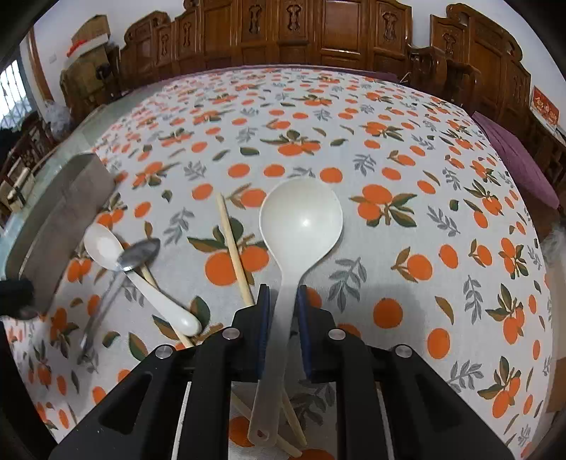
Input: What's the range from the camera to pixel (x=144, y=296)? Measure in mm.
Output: 136 millimeters.
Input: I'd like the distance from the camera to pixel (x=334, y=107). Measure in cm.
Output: 27.4 centimeters.
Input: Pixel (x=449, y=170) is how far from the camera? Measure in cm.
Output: 19.2 centimeters.
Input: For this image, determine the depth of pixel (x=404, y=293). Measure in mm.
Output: 126 millimeters.
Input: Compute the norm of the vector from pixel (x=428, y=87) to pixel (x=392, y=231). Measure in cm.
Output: 59.4 centimeters.
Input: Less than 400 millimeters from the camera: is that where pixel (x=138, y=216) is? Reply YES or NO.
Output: YES.
